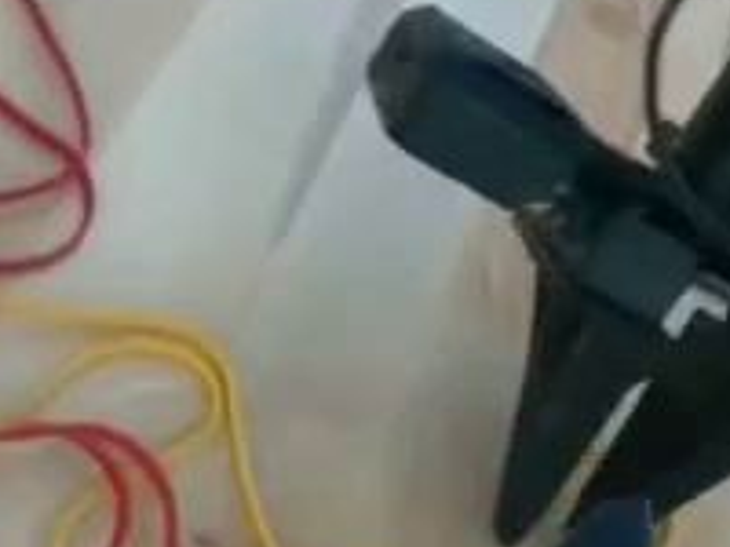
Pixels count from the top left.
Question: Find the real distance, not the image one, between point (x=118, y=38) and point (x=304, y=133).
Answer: 51 millimetres

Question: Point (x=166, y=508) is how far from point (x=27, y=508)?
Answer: 27 millimetres

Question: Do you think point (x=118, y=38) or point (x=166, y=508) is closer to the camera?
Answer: point (x=166, y=508)

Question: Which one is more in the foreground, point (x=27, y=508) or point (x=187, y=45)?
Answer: point (x=27, y=508)

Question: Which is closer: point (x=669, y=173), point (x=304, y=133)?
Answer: point (x=669, y=173)

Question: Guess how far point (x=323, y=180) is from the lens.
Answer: 327 millimetres

